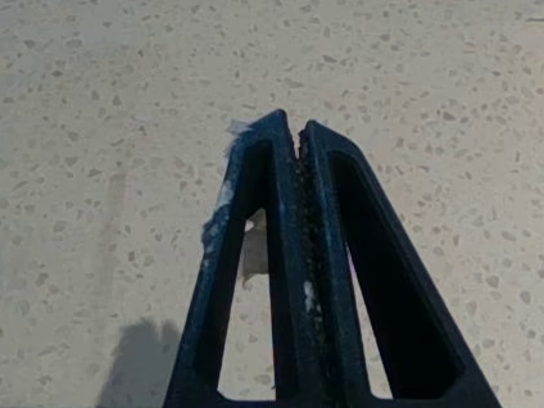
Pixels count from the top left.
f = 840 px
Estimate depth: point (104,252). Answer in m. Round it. 0.26 metres
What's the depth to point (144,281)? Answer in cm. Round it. 26 centimetres
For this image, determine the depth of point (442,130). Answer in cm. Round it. 29 centimetres
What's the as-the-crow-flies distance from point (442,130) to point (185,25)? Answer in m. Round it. 0.10 metres
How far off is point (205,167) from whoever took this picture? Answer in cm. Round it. 28 centimetres
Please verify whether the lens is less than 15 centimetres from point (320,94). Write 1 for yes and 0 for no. 0
